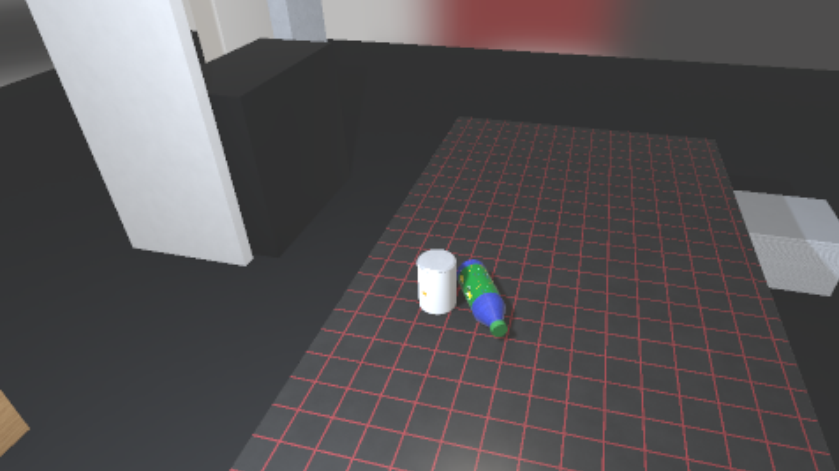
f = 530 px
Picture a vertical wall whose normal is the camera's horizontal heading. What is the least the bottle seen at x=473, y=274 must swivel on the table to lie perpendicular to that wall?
11°
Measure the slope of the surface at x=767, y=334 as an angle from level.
0°
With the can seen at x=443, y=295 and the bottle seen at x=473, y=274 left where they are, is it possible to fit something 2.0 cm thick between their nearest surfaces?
no
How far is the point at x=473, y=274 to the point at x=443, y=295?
7.9 cm
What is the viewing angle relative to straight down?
56°
